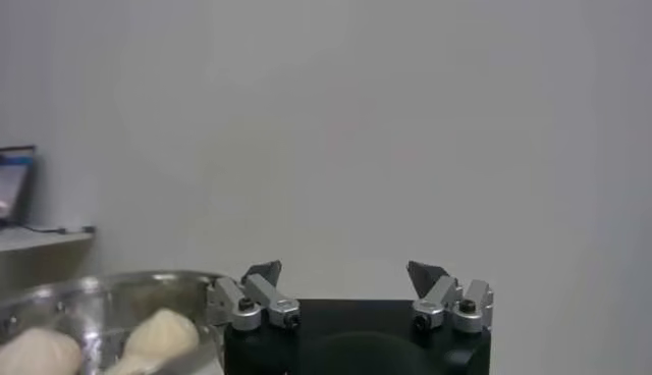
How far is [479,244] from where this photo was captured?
1.481 feet

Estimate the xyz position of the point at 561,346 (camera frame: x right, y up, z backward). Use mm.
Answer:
(290, -197, -412)

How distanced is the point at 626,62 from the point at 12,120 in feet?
4.984

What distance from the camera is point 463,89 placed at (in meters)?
0.451

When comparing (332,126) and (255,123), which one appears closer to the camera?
(332,126)

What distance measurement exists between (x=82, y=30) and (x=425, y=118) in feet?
3.169

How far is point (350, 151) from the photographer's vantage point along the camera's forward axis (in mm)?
538

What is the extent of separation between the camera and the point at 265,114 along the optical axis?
0.618m

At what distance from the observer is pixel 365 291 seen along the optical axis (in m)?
0.537

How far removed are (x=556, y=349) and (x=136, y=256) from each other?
2.847 feet

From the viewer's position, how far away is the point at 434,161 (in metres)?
0.475

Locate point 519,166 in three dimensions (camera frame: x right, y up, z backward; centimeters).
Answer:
(24.2, 2.9, -42.4)

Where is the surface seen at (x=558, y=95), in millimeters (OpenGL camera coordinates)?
(276, 113, -399)

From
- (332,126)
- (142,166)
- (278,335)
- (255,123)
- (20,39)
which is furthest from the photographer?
(20,39)

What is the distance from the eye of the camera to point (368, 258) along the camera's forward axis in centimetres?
53.1

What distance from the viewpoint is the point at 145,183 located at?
79.6cm

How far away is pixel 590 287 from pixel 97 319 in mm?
608

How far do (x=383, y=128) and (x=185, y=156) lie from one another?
45.1 centimetres

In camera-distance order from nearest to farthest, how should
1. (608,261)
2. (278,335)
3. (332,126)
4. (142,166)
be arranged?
1. (278,335)
2. (608,261)
3. (332,126)
4. (142,166)

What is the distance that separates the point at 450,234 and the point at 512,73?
22.5 cm

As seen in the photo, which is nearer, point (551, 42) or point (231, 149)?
point (551, 42)

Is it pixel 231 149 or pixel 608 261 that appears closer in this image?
pixel 608 261

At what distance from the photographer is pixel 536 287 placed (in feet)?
1.382
